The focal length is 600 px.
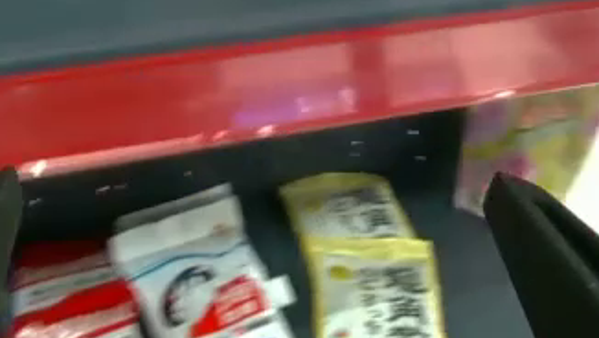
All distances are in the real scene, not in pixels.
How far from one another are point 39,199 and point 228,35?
1.573 ft

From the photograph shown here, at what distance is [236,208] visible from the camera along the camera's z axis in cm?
66.7

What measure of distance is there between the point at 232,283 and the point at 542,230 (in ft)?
1.693

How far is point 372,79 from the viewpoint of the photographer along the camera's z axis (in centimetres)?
27.1

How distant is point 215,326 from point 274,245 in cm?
15.2

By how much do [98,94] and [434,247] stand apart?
0.563 metres

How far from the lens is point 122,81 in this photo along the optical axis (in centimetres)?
23.5

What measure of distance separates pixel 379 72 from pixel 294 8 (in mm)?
46

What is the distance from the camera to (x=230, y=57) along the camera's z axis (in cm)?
24.8

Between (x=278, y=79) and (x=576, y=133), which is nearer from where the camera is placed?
(x=278, y=79)

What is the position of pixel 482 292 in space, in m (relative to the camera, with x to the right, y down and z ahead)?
(0.200, 0.139, 0.691)

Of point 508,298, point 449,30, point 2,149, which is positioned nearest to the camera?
point 2,149

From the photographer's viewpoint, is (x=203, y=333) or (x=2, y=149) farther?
(x=203, y=333)

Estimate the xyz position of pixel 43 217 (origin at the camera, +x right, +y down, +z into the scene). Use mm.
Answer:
(-296, 56, 663)

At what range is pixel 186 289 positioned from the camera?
0.590 m

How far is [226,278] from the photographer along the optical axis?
607 millimetres

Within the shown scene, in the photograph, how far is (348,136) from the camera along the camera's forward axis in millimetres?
756

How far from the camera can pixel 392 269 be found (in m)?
0.673

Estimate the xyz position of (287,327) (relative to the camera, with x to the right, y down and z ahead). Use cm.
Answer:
(-1.3, 16.6, 62.0)

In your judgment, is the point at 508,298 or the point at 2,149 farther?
the point at 508,298

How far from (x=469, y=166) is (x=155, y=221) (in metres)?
0.379

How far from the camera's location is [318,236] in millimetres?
699

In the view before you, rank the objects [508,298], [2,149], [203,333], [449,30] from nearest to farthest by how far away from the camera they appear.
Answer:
[2,149] < [449,30] < [203,333] < [508,298]
